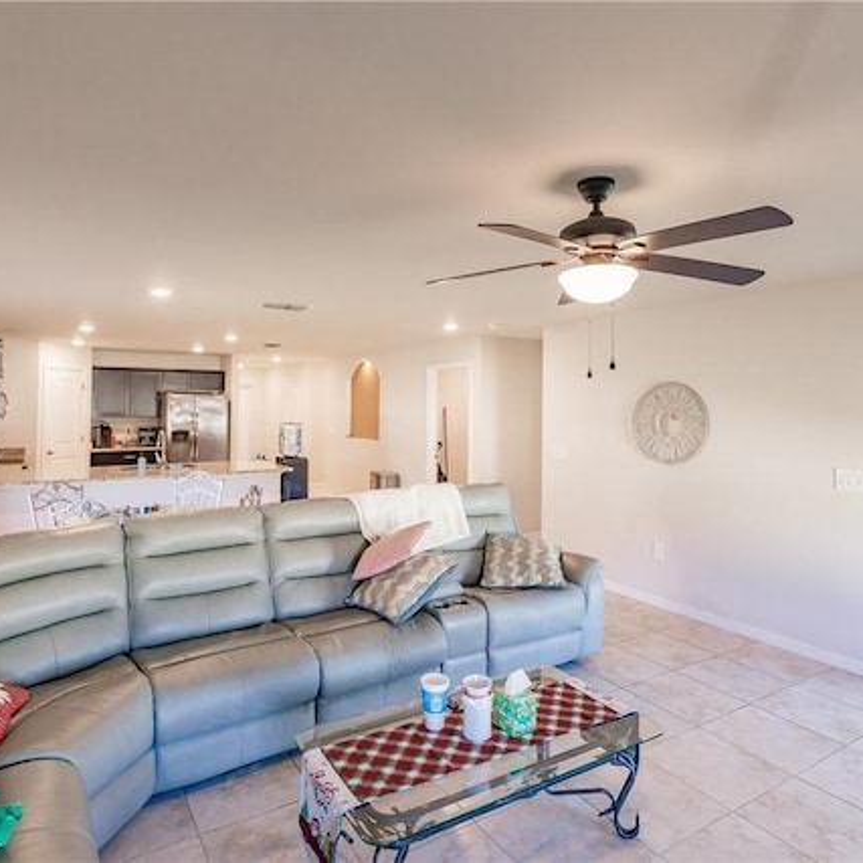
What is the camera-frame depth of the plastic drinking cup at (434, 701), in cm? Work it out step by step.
Edge pixels: (433, 672), (438, 731)
True size across the line of sight ≈ 21.7 cm
Size in pixels = √((438 − 433)² + (731 − 672)²) = 59 px
Focal length ≈ 610 px
Distance from the camera = focal length × true size / size in pixels = 610 × 21.7 / 59 = 224.4 cm
